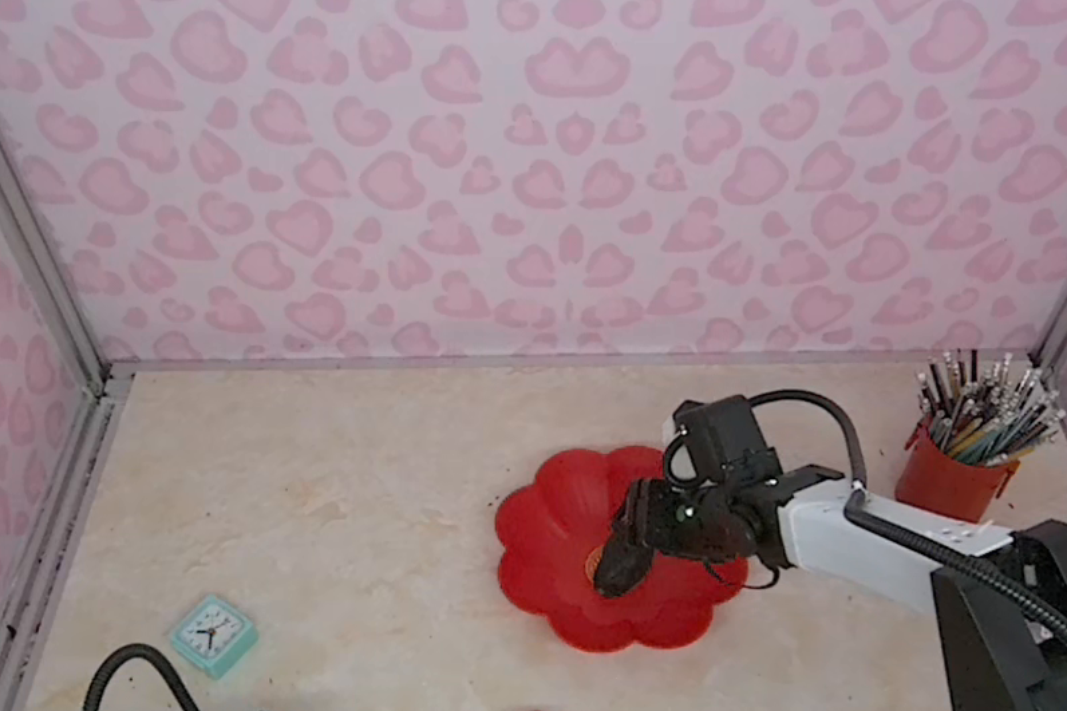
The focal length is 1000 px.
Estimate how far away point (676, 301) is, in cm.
121.0
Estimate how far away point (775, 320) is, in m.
1.24
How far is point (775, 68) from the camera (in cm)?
99.0
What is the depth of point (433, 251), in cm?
114.7
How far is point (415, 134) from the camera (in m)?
1.04
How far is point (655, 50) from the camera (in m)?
0.97
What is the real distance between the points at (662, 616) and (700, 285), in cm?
41.4
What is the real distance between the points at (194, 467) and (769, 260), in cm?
70.3
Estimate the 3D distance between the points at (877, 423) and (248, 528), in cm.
73.4
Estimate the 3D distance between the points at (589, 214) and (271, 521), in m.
0.49
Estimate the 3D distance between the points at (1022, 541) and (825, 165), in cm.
59.8
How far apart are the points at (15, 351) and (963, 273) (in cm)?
109.1
